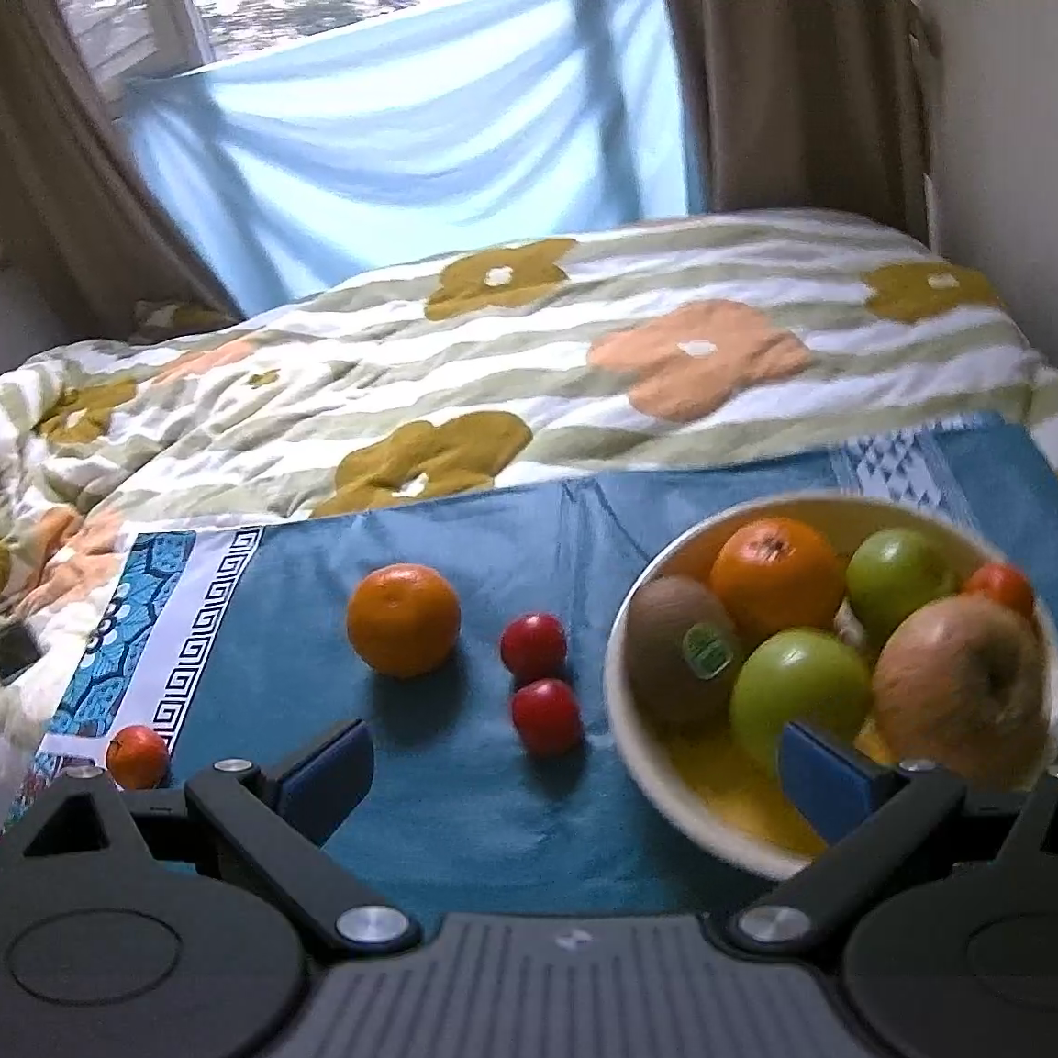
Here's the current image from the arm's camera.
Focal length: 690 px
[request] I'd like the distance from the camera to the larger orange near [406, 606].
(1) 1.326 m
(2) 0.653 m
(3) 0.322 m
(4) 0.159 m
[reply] (3) 0.322 m
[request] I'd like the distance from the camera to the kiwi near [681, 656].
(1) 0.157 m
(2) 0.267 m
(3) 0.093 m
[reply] (2) 0.267 m
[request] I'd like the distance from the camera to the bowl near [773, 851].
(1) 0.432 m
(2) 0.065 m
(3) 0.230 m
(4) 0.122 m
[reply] (3) 0.230 m
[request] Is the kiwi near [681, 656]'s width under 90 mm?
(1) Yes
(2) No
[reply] (1) Yes
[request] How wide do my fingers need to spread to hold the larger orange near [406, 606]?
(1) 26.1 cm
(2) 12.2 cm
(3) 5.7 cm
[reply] (3) 5.7 cm
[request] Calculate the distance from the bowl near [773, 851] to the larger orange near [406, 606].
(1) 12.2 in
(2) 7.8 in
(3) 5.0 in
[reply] (2) 7.8 in
